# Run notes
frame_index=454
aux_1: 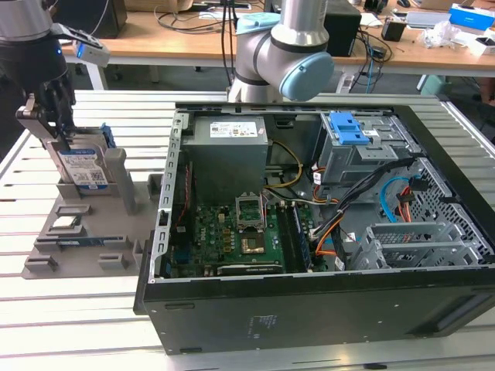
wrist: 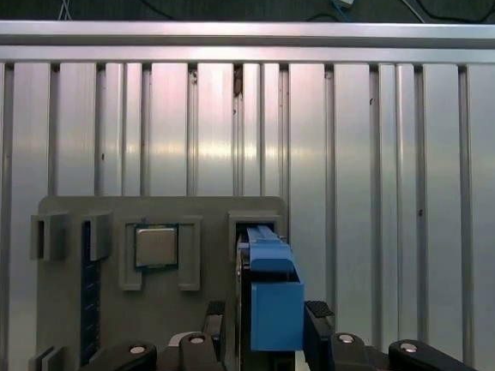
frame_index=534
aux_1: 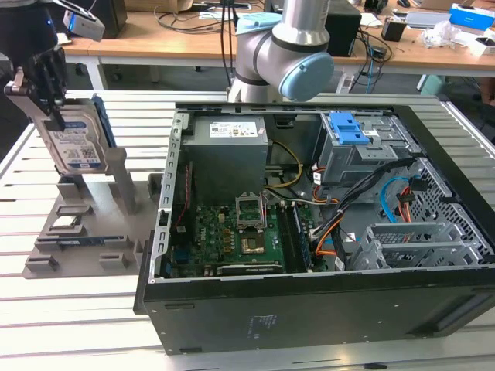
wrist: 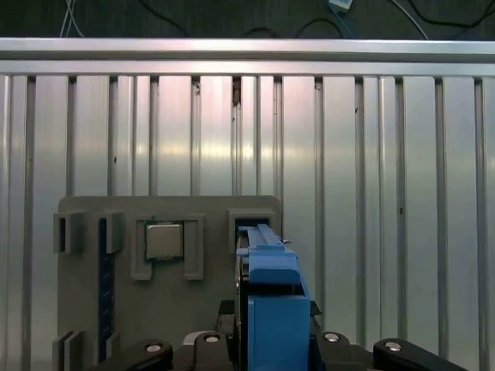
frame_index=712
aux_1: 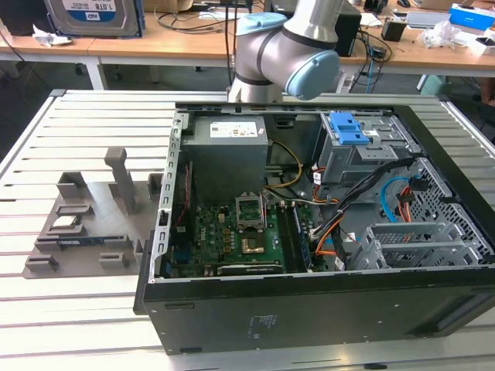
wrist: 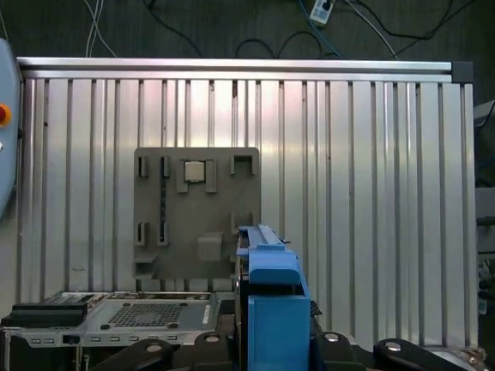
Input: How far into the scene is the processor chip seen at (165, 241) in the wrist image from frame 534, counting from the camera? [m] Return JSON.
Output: {"estimate_m": 0.306}
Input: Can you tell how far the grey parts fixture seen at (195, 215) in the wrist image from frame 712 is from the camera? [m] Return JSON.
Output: {"estimate_m": 0.563}
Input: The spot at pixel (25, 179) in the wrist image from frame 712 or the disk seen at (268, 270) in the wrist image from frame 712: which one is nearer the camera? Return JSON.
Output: {"estimate": "disk seen at (268, 270) in the wrist image from frame 712"}
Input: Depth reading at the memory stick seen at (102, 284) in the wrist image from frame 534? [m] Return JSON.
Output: {"estimate_m": 0.293}
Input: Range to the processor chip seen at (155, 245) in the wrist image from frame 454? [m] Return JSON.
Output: {"estimate_m": 0.272}
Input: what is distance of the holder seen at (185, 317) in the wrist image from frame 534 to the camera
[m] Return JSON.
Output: {"estimate_m": 0.313}
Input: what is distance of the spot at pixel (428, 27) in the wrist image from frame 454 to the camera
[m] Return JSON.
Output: {"estimate_m": 0.301}
